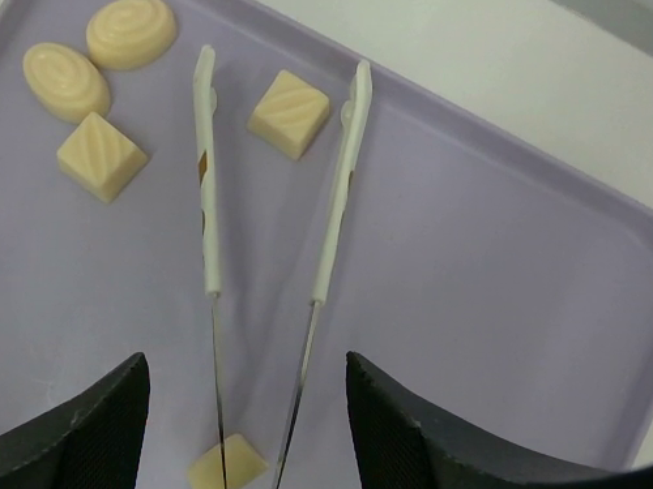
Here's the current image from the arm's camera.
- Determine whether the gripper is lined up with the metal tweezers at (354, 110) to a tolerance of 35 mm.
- No.
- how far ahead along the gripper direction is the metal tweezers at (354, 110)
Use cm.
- About 11.7 cm.
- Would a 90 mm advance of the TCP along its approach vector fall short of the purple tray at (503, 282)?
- No.
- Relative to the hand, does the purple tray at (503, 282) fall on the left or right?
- Right.
